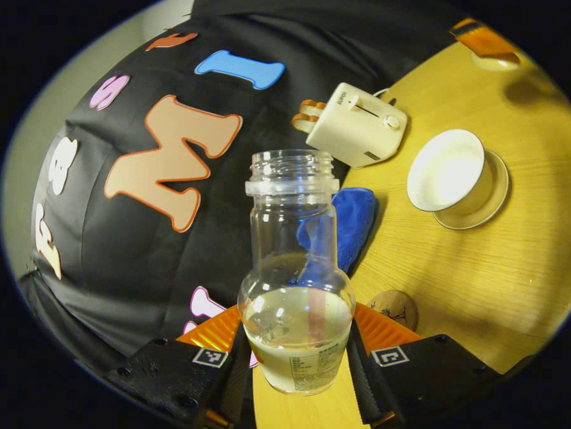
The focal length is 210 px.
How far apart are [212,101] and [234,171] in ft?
0.784

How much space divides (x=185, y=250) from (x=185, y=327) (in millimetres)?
316

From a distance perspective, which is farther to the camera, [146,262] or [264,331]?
[146,262]

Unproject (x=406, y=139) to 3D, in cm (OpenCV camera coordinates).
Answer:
(22.3, -16.0, 30.7)

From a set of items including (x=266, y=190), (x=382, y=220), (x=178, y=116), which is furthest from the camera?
(x=178, y=116)

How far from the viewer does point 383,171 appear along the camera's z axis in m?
0.348

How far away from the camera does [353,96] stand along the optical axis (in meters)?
0.292

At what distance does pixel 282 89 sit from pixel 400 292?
1.894ft

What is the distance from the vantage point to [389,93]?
17.83 inches

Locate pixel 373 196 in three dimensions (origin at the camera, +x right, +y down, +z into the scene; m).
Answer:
(0.141, -0.034, 0.301)

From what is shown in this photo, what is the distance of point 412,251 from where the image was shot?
0.668 ft

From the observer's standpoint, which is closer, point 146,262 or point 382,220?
point 382,220

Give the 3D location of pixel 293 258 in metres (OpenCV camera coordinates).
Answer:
(0.003, 0.023, 0.090)

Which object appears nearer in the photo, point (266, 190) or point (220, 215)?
point (266, 190)

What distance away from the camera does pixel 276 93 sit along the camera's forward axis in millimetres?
457

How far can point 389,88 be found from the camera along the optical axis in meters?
0.467

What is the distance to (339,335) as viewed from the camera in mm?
84

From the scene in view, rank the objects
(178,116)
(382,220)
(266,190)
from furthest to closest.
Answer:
1. (178,116)
2. (382,220)
3. (266,190)

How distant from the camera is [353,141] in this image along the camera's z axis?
0.322m

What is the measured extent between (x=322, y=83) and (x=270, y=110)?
0.184 meters

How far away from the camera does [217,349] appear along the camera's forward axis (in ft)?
0.241

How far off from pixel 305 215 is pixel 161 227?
0.514 m

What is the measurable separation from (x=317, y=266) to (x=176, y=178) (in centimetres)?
47.7
